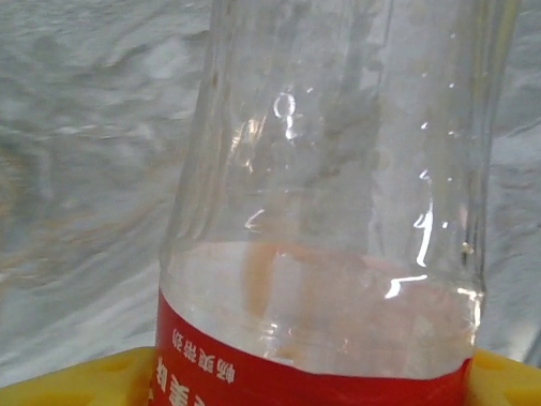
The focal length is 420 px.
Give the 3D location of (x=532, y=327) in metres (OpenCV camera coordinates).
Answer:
(0.183, 0.087, 0.282)

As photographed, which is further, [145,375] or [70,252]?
[70,252]

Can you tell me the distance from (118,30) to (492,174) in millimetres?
245

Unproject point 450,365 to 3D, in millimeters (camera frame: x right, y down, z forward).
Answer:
(29, 26, 66)

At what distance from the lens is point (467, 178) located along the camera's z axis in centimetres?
27.7

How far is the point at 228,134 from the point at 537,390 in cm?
17.2

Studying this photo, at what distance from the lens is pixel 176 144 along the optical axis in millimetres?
200

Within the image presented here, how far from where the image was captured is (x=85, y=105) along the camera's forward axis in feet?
0.611

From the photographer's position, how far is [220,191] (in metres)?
0.208

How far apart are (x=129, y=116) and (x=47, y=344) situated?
10.2 cm

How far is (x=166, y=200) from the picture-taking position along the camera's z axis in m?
0.195

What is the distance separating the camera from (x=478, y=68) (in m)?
0.288

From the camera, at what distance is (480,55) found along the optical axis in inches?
11.43

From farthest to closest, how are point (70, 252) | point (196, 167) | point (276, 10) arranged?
point (276, 10) > point (196, 167) > point (70, 252)

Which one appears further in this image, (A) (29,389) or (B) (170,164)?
(B) (170,164)

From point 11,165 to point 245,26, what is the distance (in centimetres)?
12.9

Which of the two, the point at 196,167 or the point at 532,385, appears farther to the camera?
the point at 196,167

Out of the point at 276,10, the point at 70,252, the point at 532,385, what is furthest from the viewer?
the point at 276,10

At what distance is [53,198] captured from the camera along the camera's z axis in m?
0.177

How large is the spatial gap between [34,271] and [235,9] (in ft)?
0.514

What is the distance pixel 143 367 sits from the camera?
3.10 inches

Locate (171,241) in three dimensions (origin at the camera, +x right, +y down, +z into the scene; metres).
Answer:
(-0.045, 0.018, 0.194)

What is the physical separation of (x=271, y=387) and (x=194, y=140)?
0.532 feet
